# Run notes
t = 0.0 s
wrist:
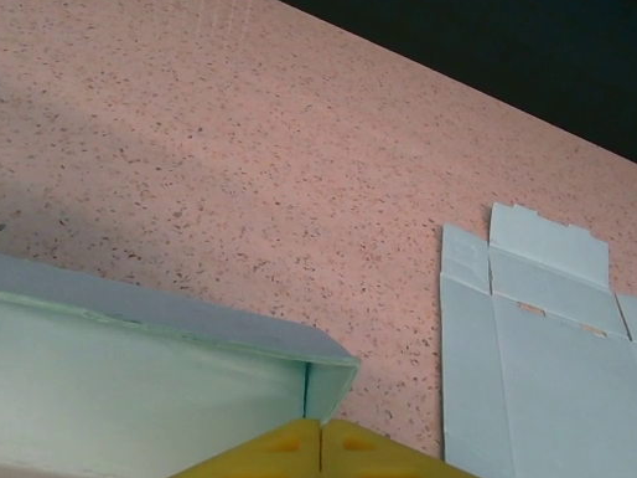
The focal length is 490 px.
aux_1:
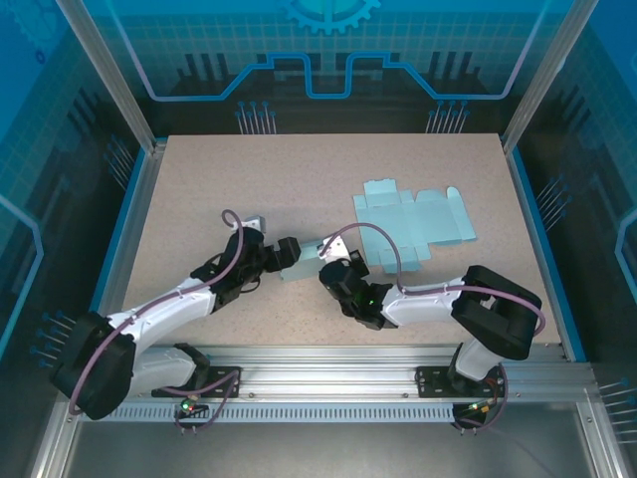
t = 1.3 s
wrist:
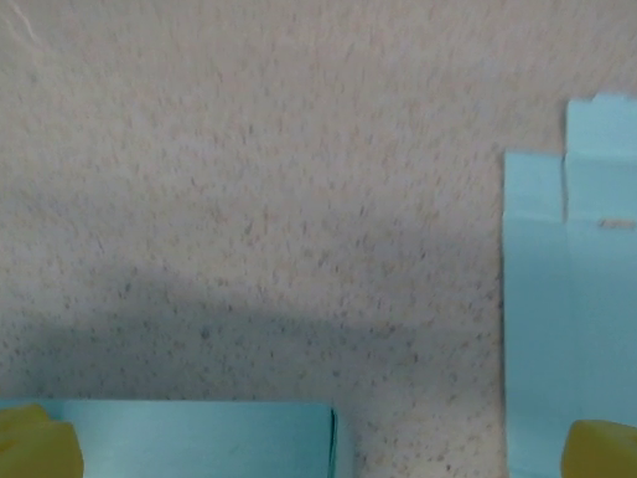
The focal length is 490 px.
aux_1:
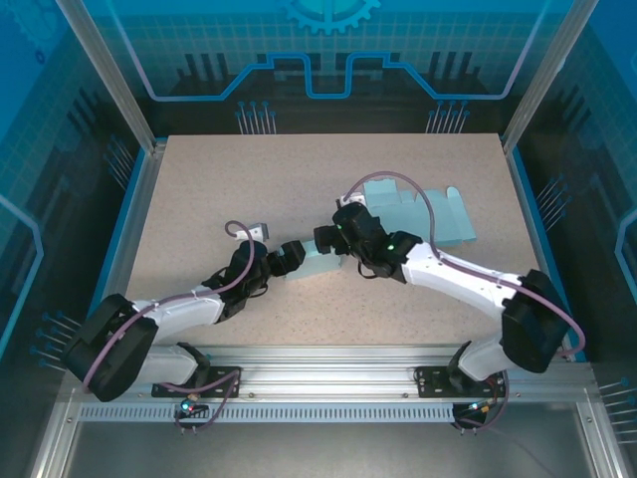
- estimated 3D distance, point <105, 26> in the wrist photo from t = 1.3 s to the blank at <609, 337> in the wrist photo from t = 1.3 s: 45.8 cm.
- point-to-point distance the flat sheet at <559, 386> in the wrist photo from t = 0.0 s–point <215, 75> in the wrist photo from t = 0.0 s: 32.3 cm.
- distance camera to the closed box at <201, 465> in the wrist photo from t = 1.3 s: 15.4 cm.
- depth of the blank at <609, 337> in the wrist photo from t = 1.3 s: 25.7 cm.
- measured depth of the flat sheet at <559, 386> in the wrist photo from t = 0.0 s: 26.9 cm.
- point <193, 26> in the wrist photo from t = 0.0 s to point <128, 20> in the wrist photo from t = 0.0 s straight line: 5.5 cm.
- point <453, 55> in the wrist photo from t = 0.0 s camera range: 51.3 cm.
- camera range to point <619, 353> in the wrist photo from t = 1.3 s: 25.3 cm.
